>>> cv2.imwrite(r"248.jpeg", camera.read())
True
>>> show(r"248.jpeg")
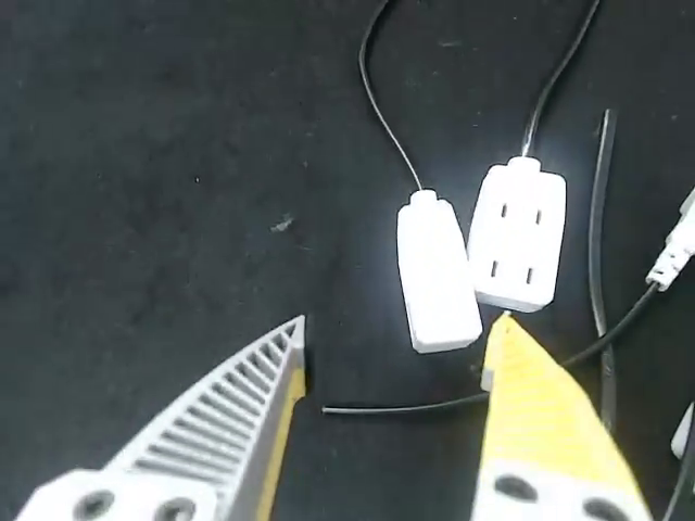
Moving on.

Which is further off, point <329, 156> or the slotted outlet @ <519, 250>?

point <329, 156>

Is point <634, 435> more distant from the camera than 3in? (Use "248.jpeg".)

yes

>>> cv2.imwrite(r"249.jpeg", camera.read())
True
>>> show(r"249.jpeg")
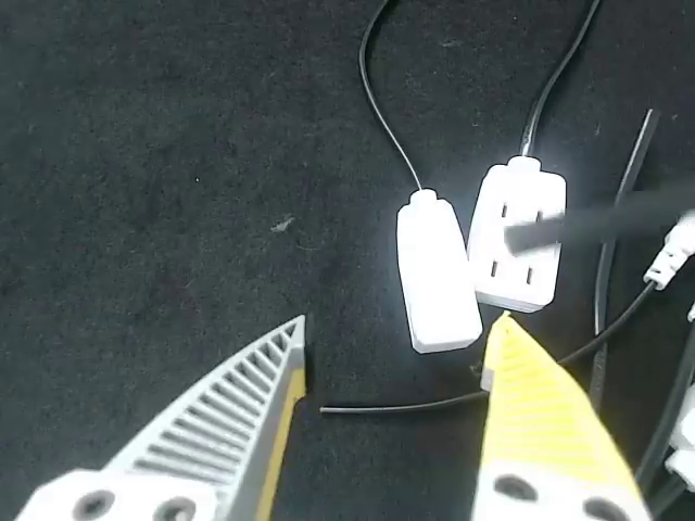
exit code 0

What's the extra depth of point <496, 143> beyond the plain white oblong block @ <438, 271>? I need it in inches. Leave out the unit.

1.5

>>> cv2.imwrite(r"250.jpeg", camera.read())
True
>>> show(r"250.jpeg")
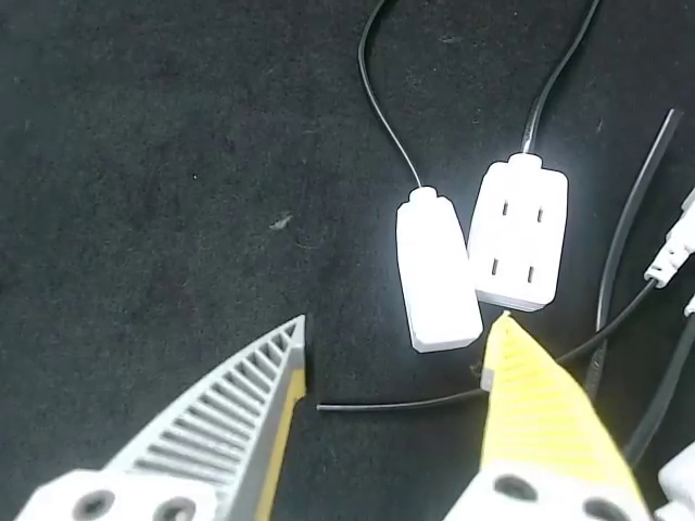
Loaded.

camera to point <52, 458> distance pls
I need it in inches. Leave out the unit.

6.8

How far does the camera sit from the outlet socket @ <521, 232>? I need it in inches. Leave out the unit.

6.4

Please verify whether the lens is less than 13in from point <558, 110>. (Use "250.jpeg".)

yes

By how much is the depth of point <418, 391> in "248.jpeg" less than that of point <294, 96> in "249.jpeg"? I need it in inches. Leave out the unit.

1.3

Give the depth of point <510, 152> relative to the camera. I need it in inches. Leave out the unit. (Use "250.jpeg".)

7.5

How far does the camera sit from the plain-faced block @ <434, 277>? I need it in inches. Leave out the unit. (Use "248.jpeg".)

6.1

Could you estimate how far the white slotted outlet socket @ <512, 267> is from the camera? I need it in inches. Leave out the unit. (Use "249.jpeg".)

6.4

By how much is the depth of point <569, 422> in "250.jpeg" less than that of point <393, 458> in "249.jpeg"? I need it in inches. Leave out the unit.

2.7

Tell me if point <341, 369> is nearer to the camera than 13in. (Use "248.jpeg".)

yes

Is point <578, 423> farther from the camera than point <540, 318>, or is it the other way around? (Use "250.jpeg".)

point <540, 318>

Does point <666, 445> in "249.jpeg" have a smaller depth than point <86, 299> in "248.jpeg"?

yes

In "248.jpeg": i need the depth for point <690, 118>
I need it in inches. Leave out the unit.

7.5

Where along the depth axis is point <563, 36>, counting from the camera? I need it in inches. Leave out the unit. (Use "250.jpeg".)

7.9

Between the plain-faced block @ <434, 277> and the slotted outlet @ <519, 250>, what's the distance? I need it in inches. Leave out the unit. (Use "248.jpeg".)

1.2

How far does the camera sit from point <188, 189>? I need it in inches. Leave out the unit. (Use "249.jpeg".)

7.7

